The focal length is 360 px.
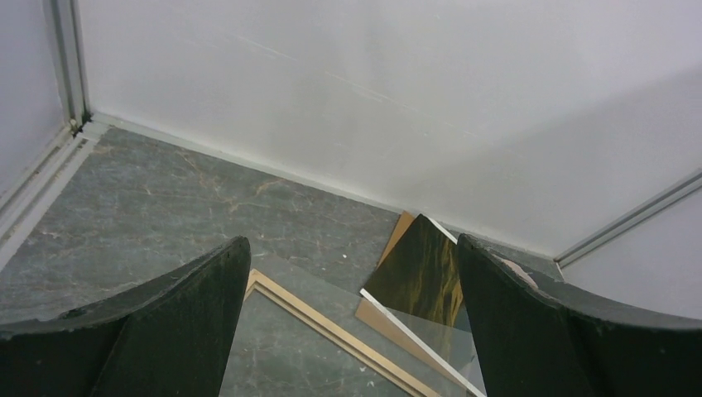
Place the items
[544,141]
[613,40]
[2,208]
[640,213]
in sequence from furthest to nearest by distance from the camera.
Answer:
[640,213], [544,141], [613,40], [2,208]

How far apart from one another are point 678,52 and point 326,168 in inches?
25.23

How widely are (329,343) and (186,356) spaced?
505mm

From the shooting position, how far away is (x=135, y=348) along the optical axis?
0.231 feet

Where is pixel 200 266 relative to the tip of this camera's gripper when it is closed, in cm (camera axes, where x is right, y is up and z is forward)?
(-4.5, -0.1, -4.3)

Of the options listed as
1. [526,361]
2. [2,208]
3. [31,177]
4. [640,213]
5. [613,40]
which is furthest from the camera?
[640,213]

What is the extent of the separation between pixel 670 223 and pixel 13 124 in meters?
1.24

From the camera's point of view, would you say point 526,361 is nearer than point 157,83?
Yes

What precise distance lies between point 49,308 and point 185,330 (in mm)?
491

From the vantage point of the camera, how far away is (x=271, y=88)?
0.62 m

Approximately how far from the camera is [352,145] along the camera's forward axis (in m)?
0.72

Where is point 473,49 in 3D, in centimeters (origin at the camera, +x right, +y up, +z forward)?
(18.8, 24.4, 57.6)

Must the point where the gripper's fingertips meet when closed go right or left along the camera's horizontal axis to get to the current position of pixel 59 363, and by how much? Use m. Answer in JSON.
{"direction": "left", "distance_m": 0.043}

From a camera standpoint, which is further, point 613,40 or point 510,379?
point 613,40

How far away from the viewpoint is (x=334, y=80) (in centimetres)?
61.6

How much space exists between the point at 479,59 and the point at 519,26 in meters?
0.07

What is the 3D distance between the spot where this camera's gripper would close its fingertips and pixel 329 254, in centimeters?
52.7

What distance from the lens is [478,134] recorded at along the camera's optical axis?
2.299ft

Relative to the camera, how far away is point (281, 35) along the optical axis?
559 millimetres

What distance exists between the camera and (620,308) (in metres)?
0.08

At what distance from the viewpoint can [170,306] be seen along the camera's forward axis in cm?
8.4

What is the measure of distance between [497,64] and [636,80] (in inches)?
9.97

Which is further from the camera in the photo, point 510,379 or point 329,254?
point 329,254

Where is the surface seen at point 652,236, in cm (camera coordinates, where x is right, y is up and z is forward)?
(68.4, -8.6, 81.8)

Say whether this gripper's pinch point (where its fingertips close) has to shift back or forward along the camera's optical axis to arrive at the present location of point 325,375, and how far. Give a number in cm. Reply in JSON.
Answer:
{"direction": "forward", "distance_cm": 38.1}

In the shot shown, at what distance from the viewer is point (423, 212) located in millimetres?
859

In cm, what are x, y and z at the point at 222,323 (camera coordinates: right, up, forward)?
(-4.4, -4.1, 11.6)
